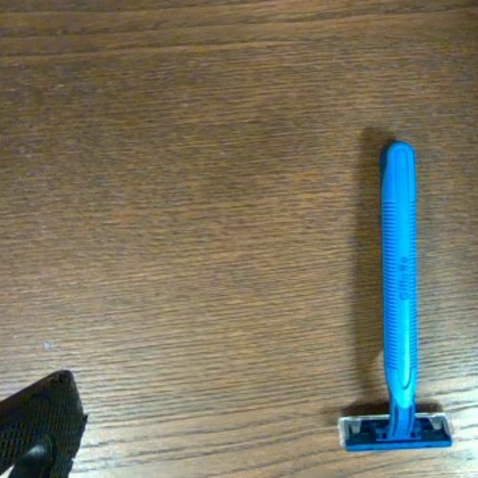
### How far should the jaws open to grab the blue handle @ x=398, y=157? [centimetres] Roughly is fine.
Approx. 1 centimetre

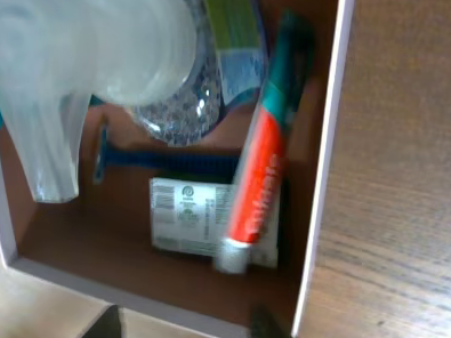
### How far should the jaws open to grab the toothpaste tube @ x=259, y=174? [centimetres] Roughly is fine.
Approx. 2 centimetres

